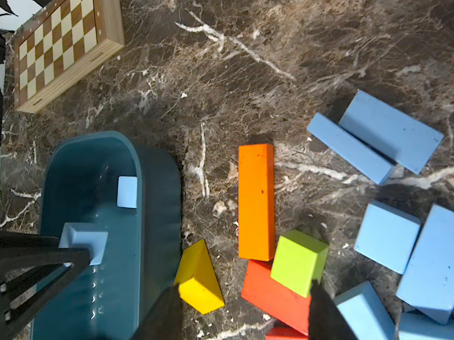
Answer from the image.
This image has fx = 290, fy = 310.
Centering the tool tip on the chessboard near (67, 37) calls for a sideways translation of 24.9 centimetres left.
The axial distance from the jaws to the chessboard near (67, 37) is 35.8 centimetres.
For the jaws to point directly at the chessboard near (67, 37), the camera frame direction is up.
